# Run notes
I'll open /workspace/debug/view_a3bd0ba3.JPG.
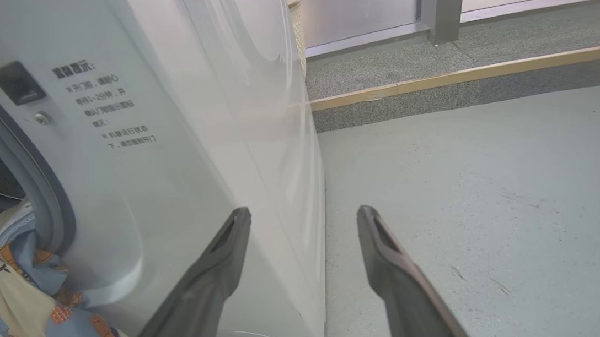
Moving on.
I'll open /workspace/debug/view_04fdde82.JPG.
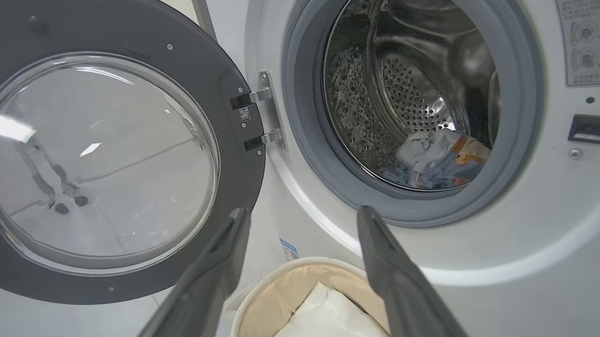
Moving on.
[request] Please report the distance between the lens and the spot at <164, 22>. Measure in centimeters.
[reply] 35.4
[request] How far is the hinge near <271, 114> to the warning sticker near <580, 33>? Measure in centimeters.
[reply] 36.9
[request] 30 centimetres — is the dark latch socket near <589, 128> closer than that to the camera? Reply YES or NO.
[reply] YES
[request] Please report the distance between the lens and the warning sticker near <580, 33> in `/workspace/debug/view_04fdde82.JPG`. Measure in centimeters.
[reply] 16.7
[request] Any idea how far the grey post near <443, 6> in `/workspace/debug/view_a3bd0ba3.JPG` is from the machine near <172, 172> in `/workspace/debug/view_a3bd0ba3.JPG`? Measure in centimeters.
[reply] 89.1
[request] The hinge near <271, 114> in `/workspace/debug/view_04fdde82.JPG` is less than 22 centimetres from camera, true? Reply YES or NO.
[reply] NO
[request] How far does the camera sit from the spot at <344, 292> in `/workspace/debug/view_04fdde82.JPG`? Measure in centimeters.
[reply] 47.0
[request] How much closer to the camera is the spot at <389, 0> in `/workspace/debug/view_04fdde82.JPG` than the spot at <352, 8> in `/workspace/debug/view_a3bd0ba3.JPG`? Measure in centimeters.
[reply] 33.7
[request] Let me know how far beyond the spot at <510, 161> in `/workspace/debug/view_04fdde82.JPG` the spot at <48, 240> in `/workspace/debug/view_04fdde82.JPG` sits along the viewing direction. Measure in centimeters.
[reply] 10.9
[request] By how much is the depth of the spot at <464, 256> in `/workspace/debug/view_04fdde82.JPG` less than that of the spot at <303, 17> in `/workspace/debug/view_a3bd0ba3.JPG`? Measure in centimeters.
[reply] 57.1
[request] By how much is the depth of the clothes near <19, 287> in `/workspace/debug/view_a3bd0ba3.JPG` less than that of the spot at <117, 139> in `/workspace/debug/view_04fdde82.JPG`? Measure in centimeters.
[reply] 11.8
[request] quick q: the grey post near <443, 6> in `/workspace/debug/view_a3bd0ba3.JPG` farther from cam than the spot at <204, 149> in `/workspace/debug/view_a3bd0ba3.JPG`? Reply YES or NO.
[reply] YES
